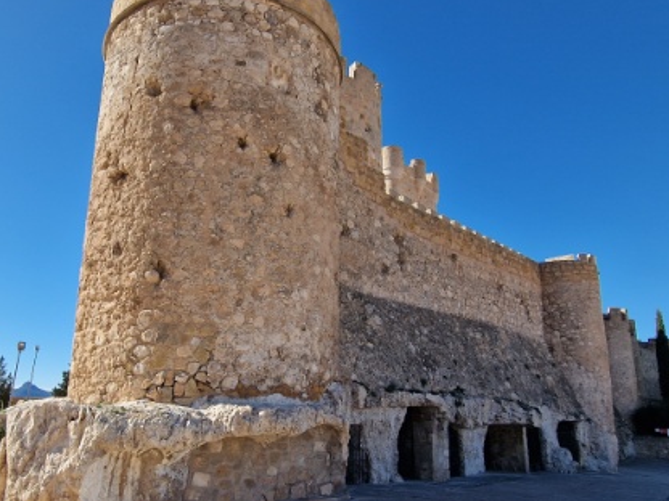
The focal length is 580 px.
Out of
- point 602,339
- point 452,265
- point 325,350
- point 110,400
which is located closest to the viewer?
point 110,400

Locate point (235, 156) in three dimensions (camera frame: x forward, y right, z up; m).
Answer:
(6.93, -1.22, 1.14)

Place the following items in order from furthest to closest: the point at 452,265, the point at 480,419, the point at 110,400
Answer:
the point at 452,265
the point at 480,419
the point at 110,400

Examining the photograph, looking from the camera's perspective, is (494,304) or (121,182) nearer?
(121,182)

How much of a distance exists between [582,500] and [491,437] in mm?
5814

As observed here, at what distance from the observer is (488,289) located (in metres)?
16.6

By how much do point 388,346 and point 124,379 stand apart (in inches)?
247

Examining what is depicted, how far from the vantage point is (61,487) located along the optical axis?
189 inches

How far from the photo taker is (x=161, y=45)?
7.25 metres

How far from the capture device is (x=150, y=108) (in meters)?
6.99

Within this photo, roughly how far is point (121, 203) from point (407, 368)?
22.4 ft

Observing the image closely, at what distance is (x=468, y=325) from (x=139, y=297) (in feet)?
34.6

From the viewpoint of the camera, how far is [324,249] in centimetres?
758

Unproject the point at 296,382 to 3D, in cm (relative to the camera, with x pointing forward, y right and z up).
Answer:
(668, -46, -155)

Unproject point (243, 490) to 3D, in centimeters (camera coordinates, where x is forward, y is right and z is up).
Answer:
(578, -94, -246)

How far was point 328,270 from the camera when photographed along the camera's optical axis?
7.71m

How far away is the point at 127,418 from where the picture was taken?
5.11 metres

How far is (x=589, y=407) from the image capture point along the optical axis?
734 inches

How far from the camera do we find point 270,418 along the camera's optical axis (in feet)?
19.4

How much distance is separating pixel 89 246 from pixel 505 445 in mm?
11241

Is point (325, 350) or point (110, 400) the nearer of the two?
point (110, 400)

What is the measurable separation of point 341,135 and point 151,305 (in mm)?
7119
